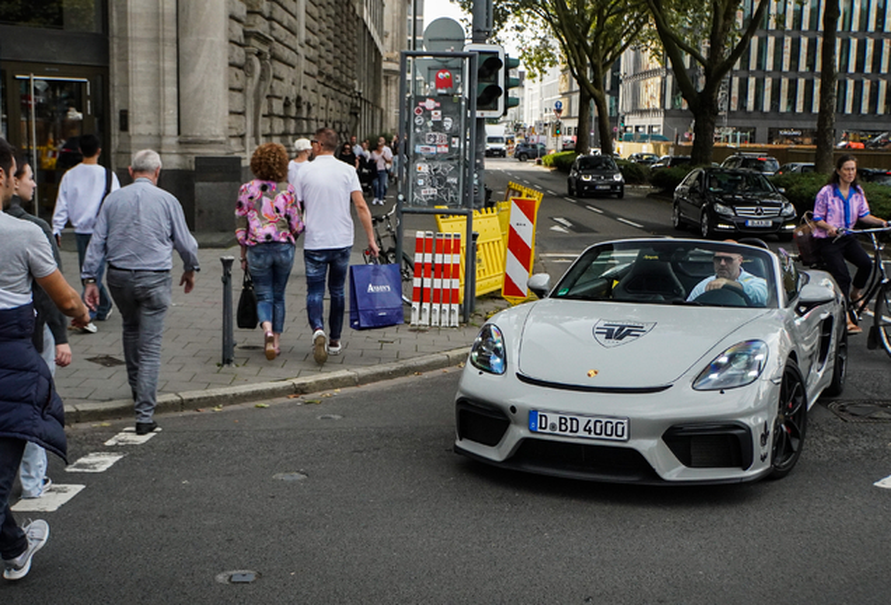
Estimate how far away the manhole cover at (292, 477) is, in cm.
585.9
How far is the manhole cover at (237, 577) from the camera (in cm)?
435.5
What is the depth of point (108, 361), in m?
8.812
